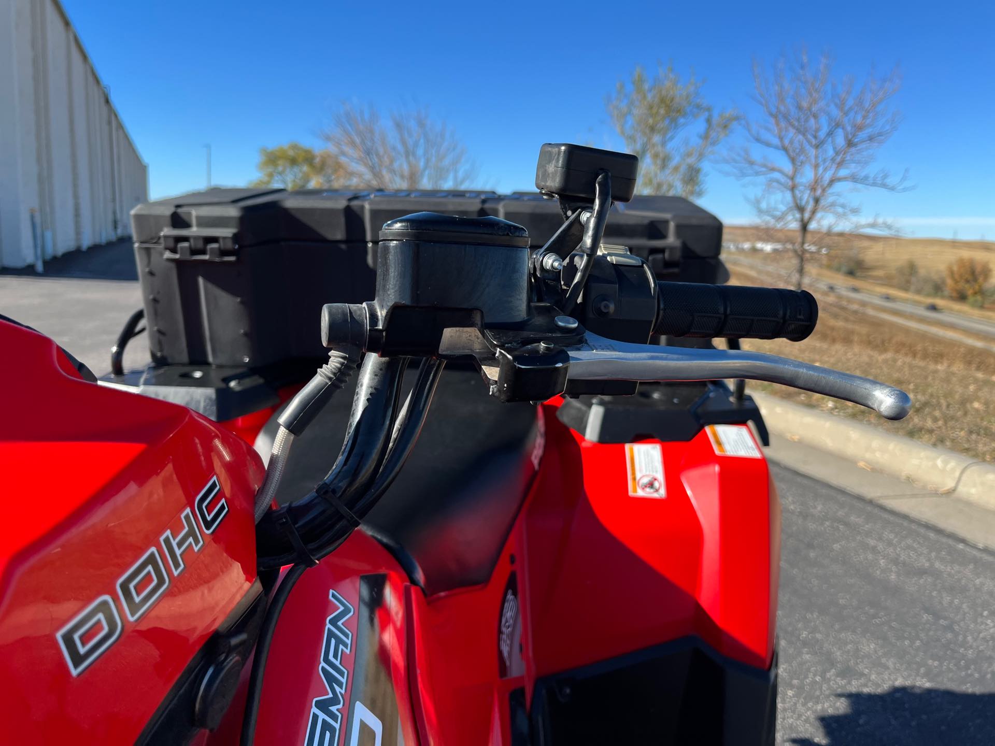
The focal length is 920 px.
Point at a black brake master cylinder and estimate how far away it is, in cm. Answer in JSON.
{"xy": [456, 266], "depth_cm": 47.9}
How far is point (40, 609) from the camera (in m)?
0.355
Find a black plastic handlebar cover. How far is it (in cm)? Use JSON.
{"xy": [734, 312], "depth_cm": 60.6}
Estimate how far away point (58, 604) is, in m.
0.361
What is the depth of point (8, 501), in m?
0.373
